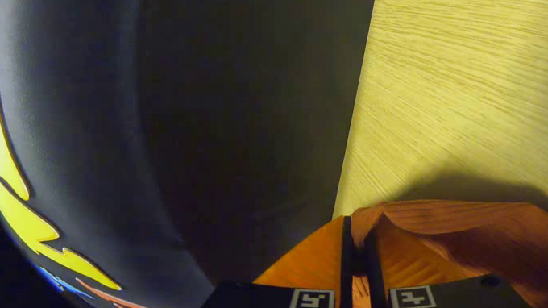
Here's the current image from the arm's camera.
Looking at the spot at (379, 154) and the spot at (245, 197), the camera sits closer to the spot at (379, 154).
When the spot at (309, 43) and the spot at (251, 180) are compared by distance to the camera, the closer is the spot at (309, 43).
The 3D distance between the spot at (309, 43) and the spot at (251, 180) comes to 6.1 in.
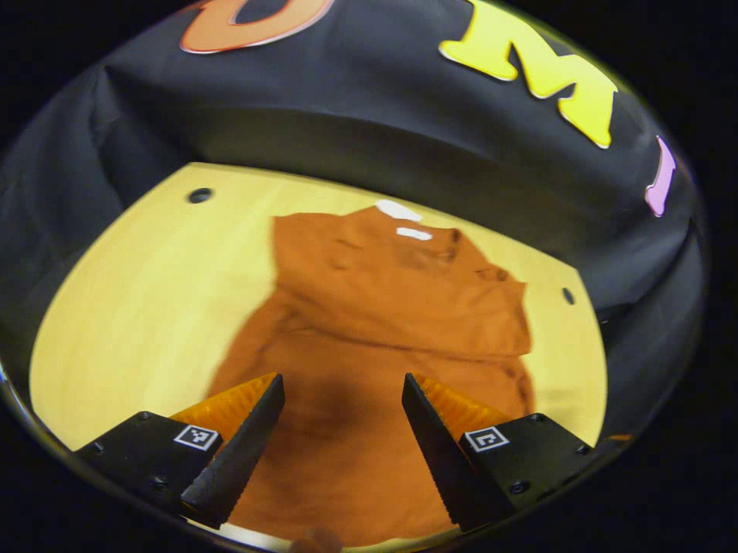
Looking at the spot at (344, 309) and the spot at (296, 461), the camera sits closer to the spot at (296, 461).
When the spot at (340, 430) and the spot at (389, 370) are compared by distance to the camera, the closer is the spot at (340, 430).
The 3D distance between the spot at (340, 430) and the spot at (389, 370) comes to 3.0 in.
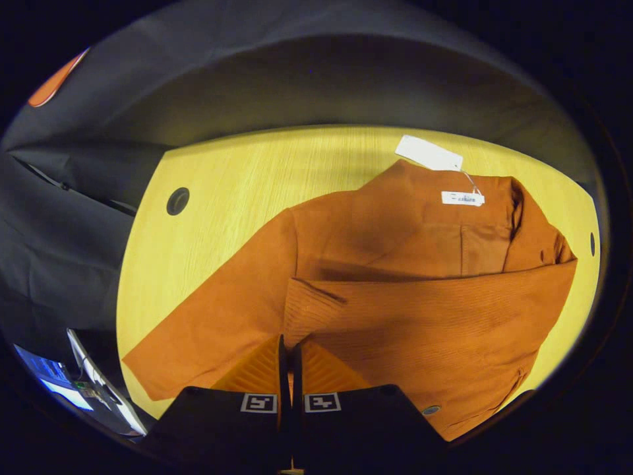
Looking at the spot at (113, 256) and the spot at (210, 155), the camera sits closer to the spot at (210, 155).
When the spot at (331, 139) and the spot at (383, 299) are compared by distance to the camera, the closer is the spot at (383, 299).
The 3D distance between the spot at (202, 134) and the spot at (132, 187) comes to 12.6 in.
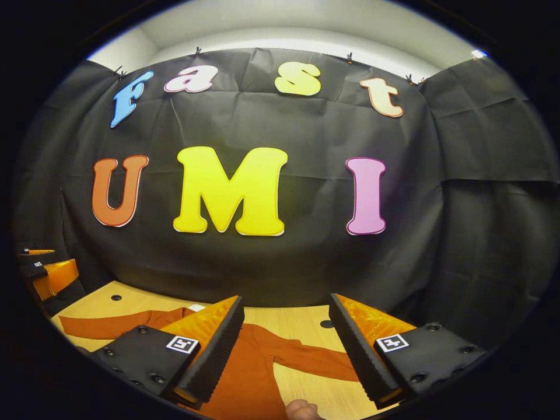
Looking at the spot at (302, 353) and the spot at (392, 163), the camera sits closer to the spot at (302, 353).
The 3D distance between the spot at (302, 353) and the spot at (375, 234) comes to 20.8 in.
